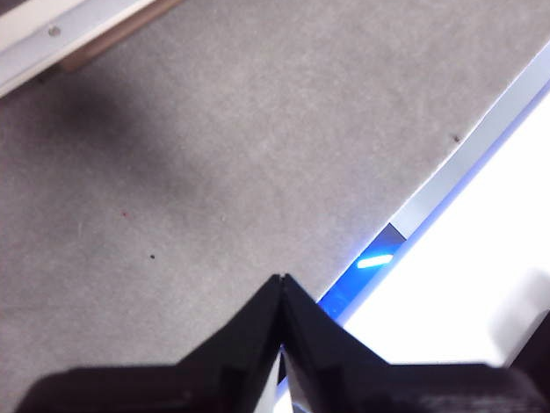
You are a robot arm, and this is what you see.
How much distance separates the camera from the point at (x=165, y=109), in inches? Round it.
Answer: 12 inches.
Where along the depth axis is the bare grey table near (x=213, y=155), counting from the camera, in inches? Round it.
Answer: 12 inches.
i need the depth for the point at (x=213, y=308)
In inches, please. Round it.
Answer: 11 inches.
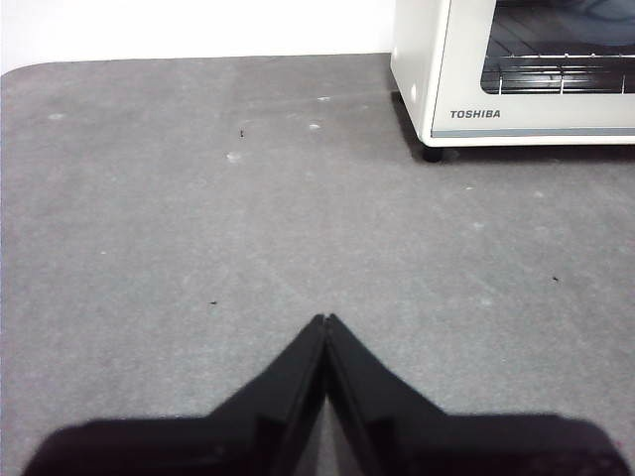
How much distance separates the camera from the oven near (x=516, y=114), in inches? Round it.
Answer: 15 inches.
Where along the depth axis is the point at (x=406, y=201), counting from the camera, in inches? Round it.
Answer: 14 inches.
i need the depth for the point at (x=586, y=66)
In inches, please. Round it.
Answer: 14 inches.
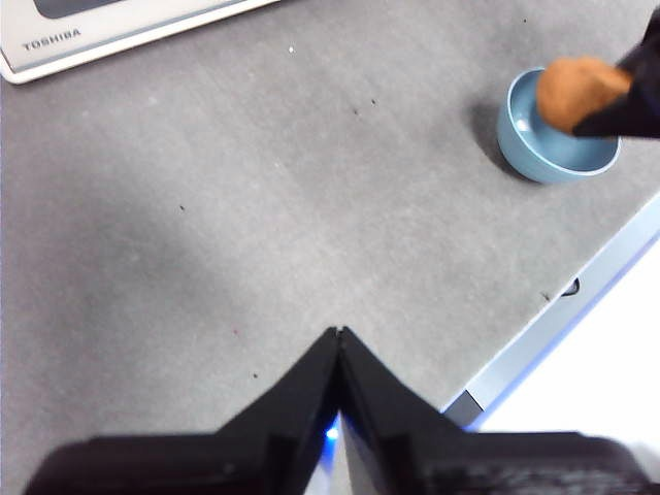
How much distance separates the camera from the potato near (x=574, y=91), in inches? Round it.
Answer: 14 inches.
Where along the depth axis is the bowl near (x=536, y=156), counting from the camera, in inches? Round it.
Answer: 17 inches.
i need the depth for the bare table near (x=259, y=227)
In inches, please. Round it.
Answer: 15 inches.
